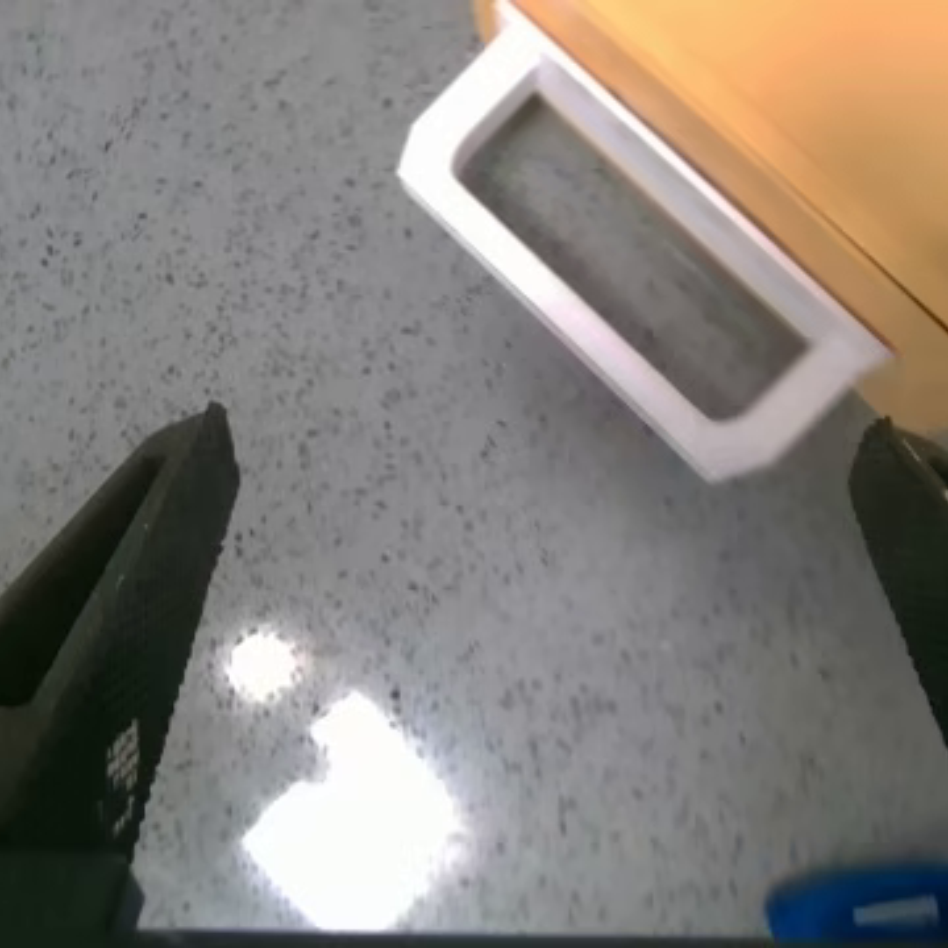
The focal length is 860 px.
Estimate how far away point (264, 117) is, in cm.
30.5
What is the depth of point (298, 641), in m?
0.294
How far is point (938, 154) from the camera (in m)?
0.209
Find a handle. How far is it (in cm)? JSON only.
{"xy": [522, 67], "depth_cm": 25.3}
